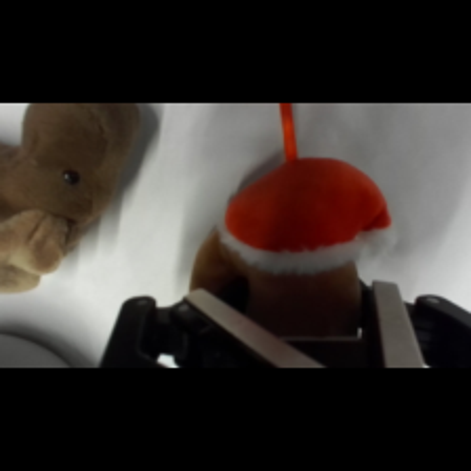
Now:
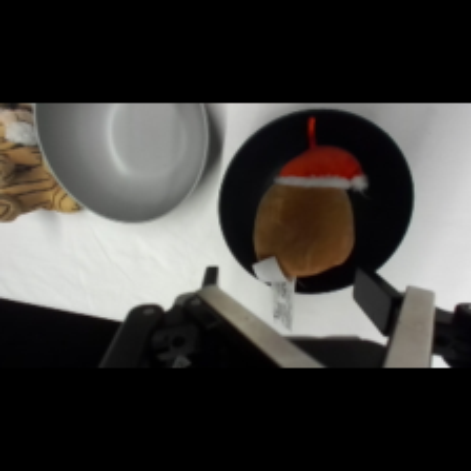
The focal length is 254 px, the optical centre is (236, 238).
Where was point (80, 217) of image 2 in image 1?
out of view
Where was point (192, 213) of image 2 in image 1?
out of view
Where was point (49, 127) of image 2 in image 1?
out of view
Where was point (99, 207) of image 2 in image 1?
out of view
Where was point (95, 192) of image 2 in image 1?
out of view
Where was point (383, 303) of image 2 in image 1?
on the gripper
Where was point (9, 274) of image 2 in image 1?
out of view
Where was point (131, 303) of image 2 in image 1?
out of view
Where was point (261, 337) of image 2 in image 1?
on the gripper
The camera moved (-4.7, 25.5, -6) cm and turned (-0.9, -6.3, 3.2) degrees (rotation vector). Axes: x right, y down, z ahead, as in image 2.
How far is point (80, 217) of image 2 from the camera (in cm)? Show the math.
In image 1: out of view, so can't triangulate
Depth ≈ 33.9 cm
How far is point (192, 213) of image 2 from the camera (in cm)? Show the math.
In image 1: out of view, so can't triangulate
Depth ≈ 31.3 cm
